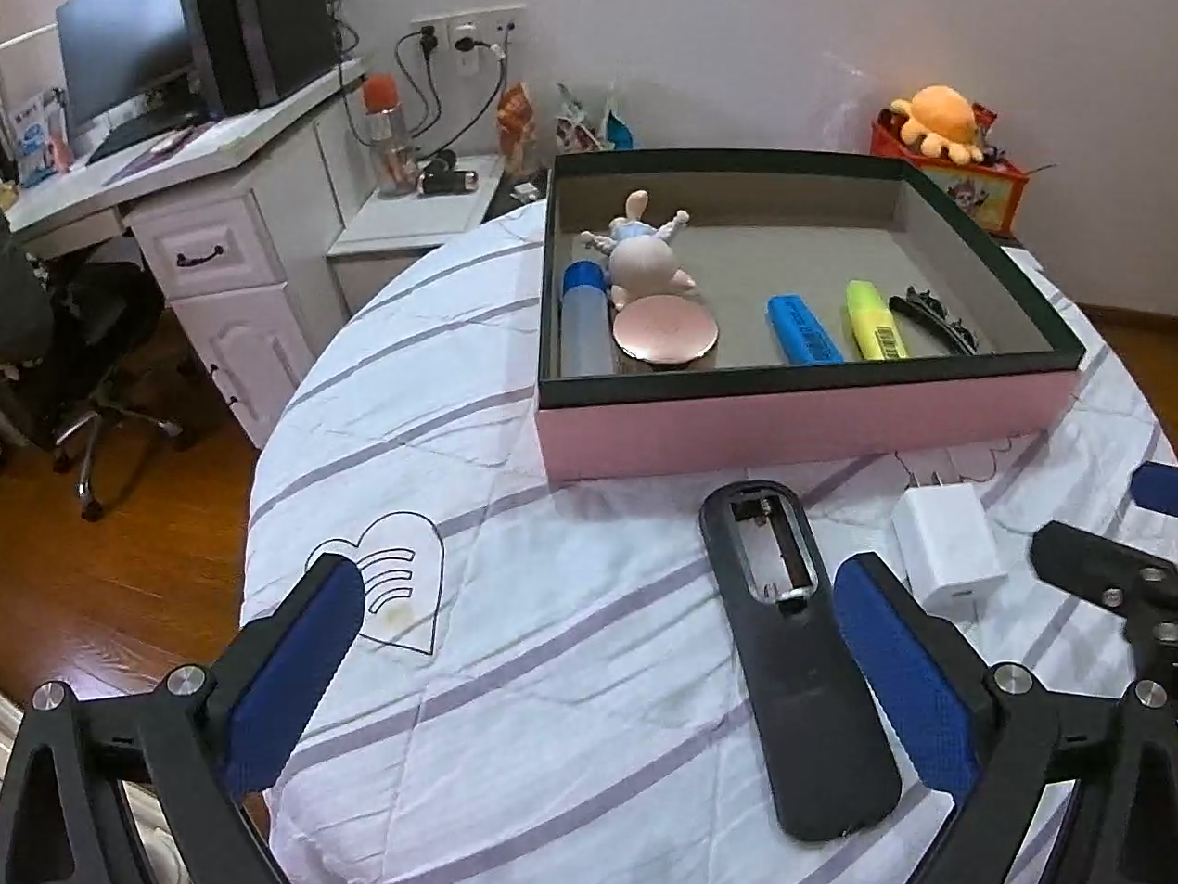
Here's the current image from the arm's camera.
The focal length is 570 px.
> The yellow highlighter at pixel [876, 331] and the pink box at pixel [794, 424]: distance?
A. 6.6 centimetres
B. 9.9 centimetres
B. 9.9 centimetres
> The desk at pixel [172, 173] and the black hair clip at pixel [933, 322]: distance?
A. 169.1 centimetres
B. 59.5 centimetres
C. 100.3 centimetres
C. 100.3 centimetres
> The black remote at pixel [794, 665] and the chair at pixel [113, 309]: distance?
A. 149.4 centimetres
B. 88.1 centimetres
A. 149.4 centimetres
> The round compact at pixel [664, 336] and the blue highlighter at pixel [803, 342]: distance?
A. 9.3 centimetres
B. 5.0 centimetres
A. 9.3 centimetres
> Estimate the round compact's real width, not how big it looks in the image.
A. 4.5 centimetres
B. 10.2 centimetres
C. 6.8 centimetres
A. 4.5 centimetres
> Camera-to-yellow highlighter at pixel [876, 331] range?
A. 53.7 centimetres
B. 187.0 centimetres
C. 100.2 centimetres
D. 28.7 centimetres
D. 28.7 centimetres
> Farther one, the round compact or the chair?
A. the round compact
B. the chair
B. the chair
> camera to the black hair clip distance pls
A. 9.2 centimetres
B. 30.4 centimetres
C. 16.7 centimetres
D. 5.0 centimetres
B. 30.4 centimetres
